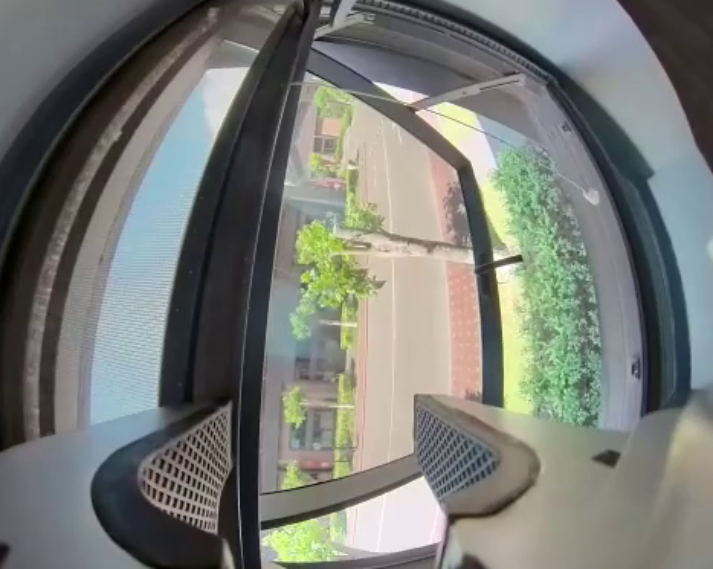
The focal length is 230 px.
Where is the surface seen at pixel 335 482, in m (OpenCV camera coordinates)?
(-0.021, 0.254, 0.239)

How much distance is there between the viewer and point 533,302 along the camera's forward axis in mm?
3403

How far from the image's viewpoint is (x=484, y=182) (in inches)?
155.37

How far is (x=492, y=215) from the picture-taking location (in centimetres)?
393.2

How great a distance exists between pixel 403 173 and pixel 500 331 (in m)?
0.450

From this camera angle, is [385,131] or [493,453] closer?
[493,453]

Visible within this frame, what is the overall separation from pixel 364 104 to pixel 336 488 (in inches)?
28.99

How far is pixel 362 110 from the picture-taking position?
0.468 meters

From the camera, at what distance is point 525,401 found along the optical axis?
3.199 metres

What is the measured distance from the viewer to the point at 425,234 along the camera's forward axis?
0.497 m

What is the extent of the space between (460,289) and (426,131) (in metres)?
0.433

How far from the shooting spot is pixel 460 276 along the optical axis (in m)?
0.540

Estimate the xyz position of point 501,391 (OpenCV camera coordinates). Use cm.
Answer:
(35.6, 25.4, 49.1)

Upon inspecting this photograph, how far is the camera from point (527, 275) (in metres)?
3.555

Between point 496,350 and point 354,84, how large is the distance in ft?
2.330
